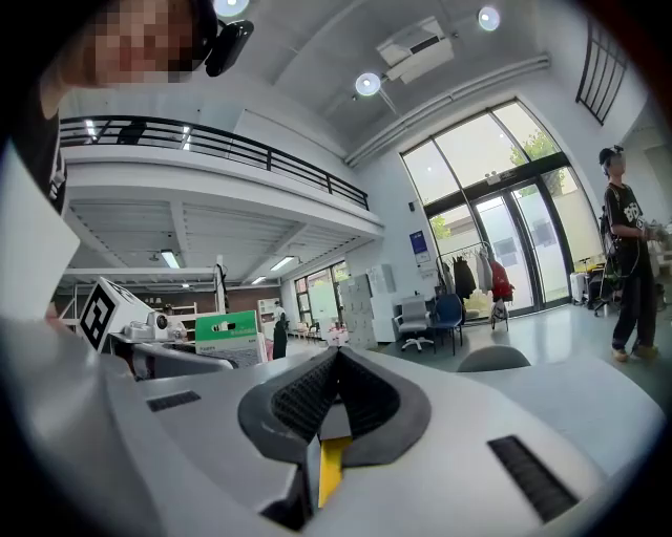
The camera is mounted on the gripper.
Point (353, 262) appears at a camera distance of 438.9 centimeters.
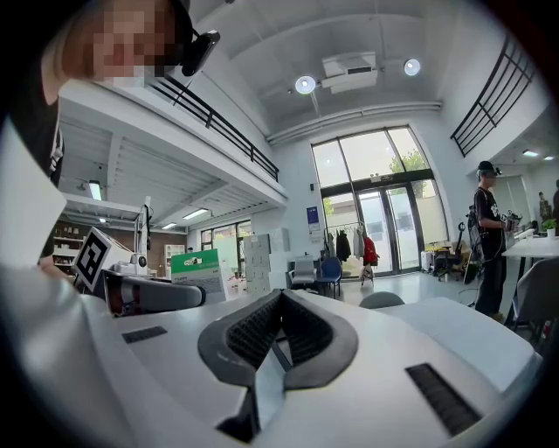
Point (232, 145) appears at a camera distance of 258.3 centimeters.
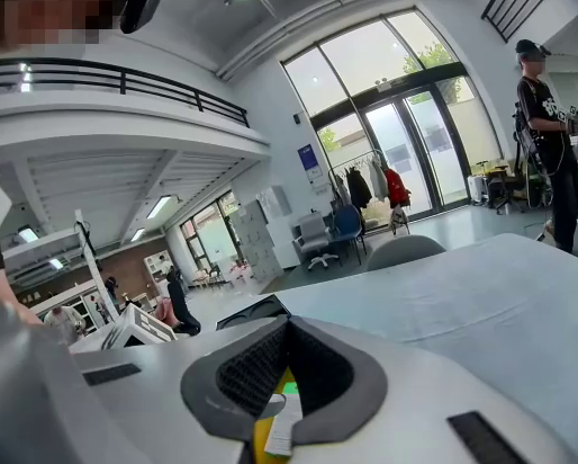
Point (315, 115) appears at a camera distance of 318.7 centimeters.
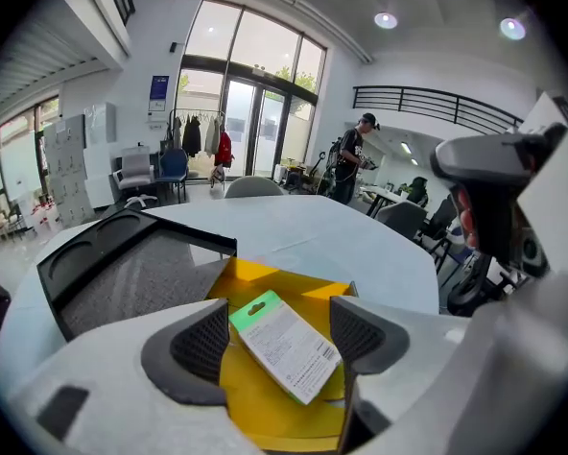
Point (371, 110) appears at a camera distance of 330.7 centimeters.
